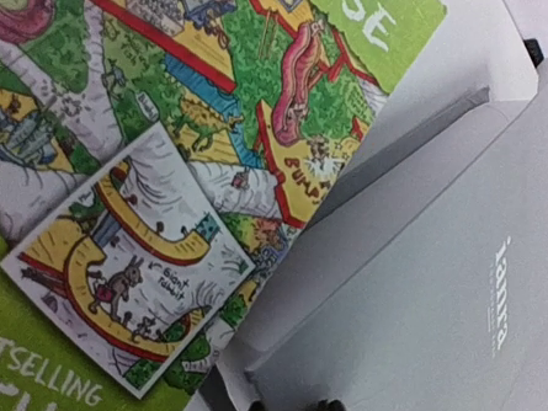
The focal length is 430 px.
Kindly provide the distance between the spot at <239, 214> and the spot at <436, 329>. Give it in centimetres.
distance from the spot at <239, 214> to the spot at <436, 329> is roughly 8.8 cm

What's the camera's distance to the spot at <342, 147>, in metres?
From the viewpoint of this photo, the spot at <342, 147> is 0.107 m away.

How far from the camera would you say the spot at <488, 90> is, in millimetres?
The camera sees the spot at <488, 90> at a depth of 237 mm.

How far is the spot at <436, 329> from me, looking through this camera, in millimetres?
The camera sees the spot at <436, 329> at a depth of 135 mm.

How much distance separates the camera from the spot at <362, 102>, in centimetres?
The z-distance from the camera to the spot at <362, 102> is 11.3 cm.

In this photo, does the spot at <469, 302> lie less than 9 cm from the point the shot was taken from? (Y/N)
N

